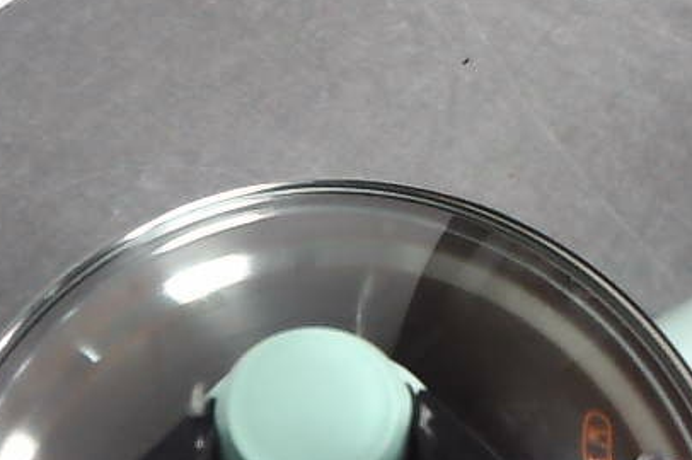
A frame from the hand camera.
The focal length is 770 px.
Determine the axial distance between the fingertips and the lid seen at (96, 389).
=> roughly 5.0 cm
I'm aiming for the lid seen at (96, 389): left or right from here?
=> left
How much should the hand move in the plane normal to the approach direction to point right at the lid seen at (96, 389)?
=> 5.1 cm left and 2.5 cm down
